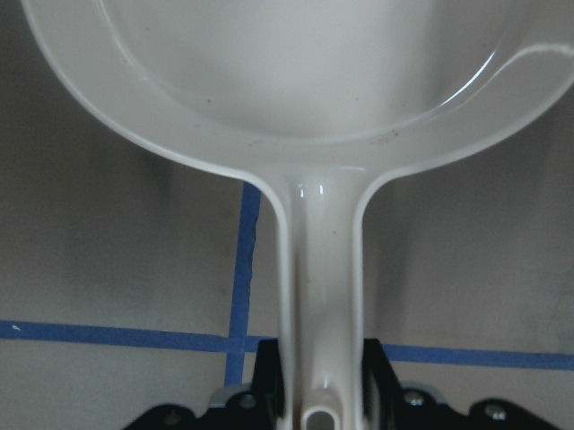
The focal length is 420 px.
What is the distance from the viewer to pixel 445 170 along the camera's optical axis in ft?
0.75

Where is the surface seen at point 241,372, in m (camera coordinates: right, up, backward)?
(-0.026, -0.087, -0.233)

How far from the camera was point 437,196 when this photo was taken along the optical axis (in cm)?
23.1

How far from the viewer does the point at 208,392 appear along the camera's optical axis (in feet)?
0.76

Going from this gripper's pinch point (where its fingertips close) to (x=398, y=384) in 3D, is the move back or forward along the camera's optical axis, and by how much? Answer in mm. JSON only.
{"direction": "back", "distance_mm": 37}

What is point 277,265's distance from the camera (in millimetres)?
227

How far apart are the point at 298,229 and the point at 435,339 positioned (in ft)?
0.46

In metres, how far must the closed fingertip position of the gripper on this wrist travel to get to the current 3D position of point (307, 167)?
0.08

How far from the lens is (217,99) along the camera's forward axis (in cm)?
20.2

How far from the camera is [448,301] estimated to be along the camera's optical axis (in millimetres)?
239

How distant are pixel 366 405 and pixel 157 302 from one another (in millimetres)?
129

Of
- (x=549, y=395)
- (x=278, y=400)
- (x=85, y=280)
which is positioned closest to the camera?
(x=278, y=400)

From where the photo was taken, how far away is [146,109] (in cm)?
17.7

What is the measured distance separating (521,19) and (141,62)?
0.17 meters

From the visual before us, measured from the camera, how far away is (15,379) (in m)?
0.22

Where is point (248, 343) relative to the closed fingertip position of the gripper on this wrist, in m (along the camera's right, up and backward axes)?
(-0.034, -0.013, -0.071)

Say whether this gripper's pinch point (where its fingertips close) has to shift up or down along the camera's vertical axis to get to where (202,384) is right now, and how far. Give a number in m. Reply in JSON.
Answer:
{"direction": "down", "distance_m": 0.036}

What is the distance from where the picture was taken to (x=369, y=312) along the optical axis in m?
0.23

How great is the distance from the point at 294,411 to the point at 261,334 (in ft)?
0.29

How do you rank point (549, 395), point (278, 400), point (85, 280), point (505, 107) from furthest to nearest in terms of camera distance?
point (549, 395) > point (85, 280) > point (505, 107) > point (278, 400)

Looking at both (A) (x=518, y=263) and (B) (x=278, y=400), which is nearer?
(B) (x=278, y=400)

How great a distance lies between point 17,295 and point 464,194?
0.25 metres

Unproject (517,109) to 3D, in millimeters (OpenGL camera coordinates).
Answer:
(88, 41, -161)

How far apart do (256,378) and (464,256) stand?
156 mm

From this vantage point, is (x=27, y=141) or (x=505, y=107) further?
(x=27, y=141)

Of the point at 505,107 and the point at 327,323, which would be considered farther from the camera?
the point at 505,107

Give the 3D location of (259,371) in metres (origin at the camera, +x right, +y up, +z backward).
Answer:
(-0.009, -0.049, -0.132)
